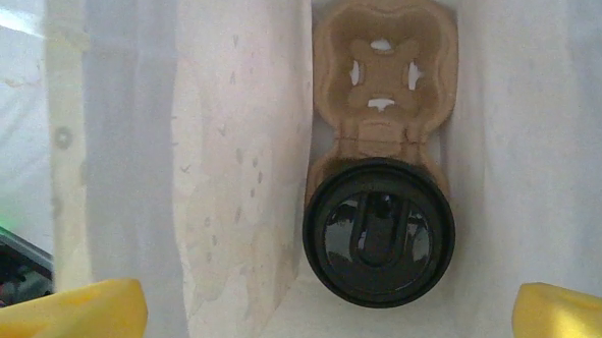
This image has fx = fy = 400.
The lateral shift required before the jaws line up with the cardboard carrier at [382, 76] is 4.4 cm right.
Along the tool axis, the cardboard carrier at [382, 76] sits beyond the tool tip by 25.5 cm.
